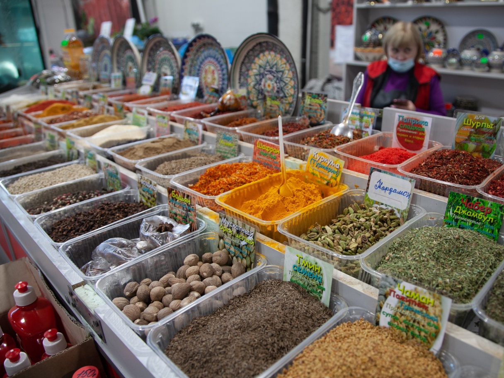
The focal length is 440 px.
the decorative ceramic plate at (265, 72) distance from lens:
1.439 m.
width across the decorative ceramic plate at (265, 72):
0.290 m.
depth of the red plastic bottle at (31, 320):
0.839 m.
